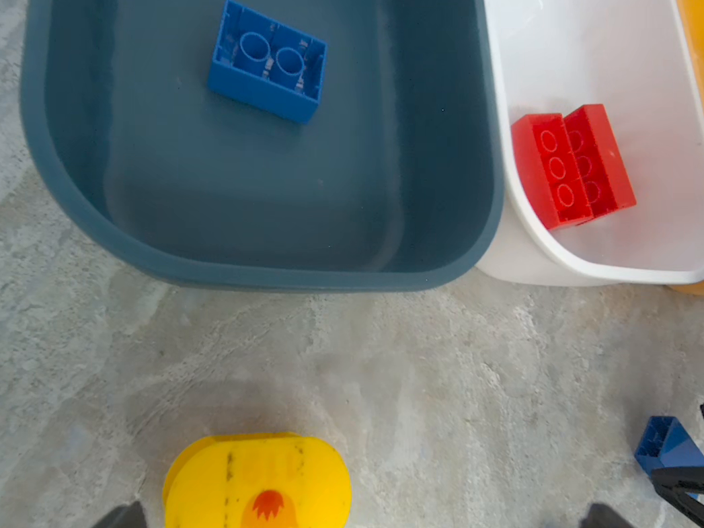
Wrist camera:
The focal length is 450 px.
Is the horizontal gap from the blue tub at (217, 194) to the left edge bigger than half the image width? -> no
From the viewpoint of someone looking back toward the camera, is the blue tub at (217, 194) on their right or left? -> right
